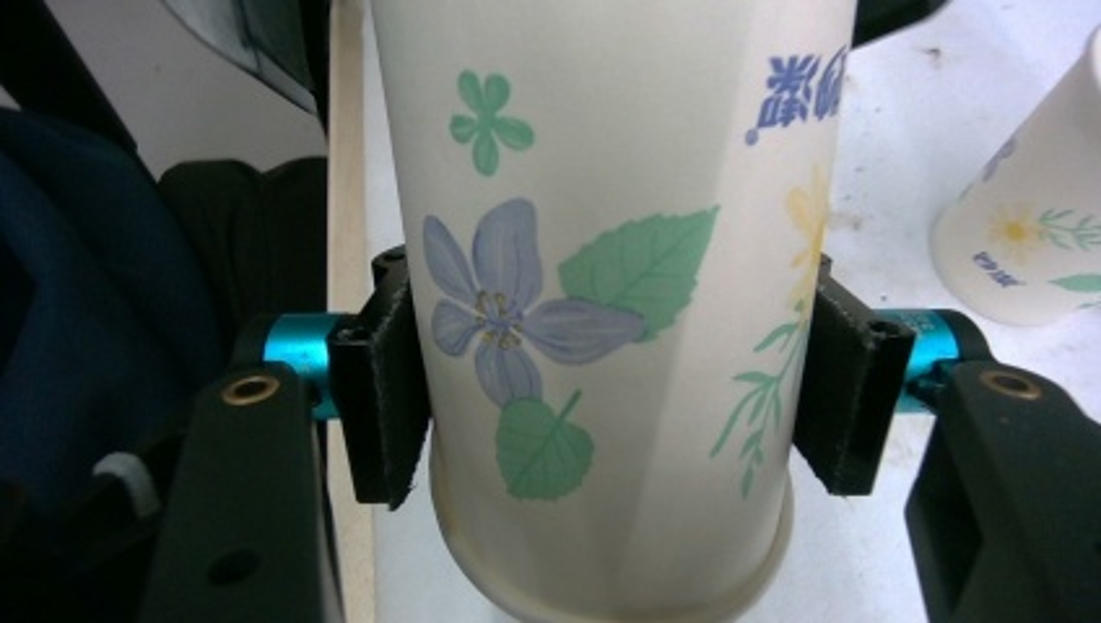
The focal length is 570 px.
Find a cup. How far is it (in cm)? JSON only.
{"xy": [614, 125], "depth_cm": 5.7}
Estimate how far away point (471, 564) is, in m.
0.09
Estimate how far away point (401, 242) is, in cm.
20.3
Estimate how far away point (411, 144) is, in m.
0.07
